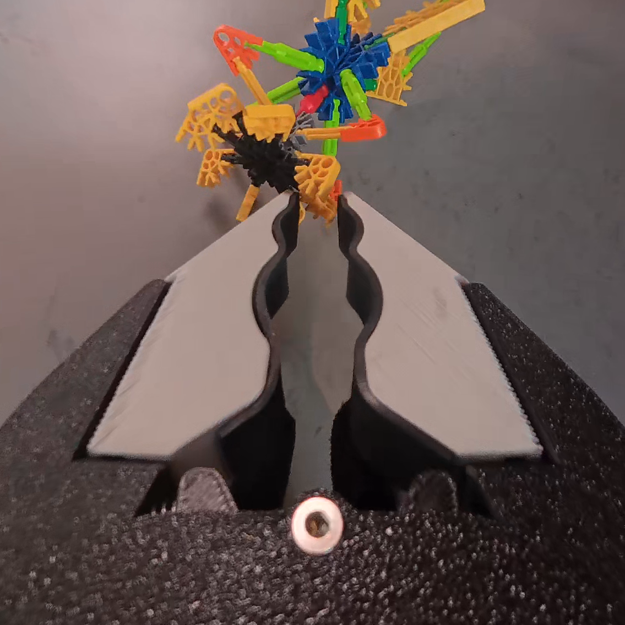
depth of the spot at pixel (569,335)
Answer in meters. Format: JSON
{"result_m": 0.196}
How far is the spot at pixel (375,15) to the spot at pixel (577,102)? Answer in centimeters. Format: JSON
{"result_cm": 12.9}
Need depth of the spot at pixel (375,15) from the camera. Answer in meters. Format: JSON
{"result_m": 0.218}
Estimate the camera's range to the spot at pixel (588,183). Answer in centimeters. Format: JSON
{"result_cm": 22.4}
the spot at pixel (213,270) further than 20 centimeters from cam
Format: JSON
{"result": false}
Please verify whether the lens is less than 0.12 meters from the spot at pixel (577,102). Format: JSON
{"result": false}
